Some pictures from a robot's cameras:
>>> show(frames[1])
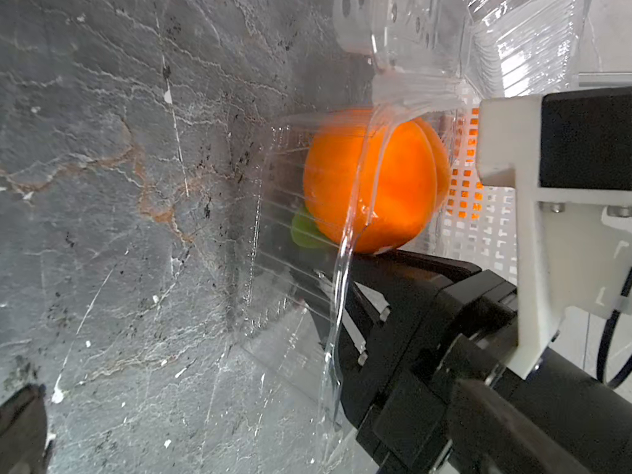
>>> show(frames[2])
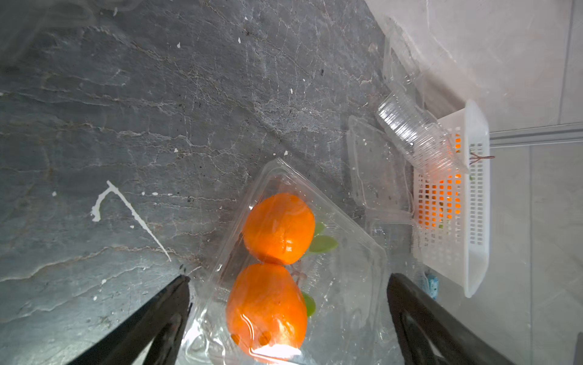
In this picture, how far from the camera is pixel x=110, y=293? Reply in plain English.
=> Approximately 13.8 centimetres.
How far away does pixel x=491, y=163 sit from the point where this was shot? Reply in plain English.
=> The depth is 61.9 centimetres.
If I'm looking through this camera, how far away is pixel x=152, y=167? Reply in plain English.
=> It's about 15.3 centimetres away.
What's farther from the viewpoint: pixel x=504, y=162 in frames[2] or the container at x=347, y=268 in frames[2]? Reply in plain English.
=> I'd go with pixel x=504, y=162 in frames[2].
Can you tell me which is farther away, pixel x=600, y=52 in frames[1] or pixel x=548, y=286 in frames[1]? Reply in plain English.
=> Looks like pixel x=600, y=52 in frames[1].
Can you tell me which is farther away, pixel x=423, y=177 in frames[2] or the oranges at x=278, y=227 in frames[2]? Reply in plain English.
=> It would be pixel x=423, y=177 in frames[2].
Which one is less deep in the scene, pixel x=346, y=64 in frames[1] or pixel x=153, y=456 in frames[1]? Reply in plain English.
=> Looks like pixel x=153, y=456 in frames[1].
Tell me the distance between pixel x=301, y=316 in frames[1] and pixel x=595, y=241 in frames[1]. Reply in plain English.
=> Straight line: 14.8 centimetres.
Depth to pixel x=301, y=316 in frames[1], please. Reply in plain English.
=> Its depth is about 25.4 centimetres.
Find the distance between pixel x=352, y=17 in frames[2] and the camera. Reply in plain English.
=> About 31.9 centimetres from the camera.
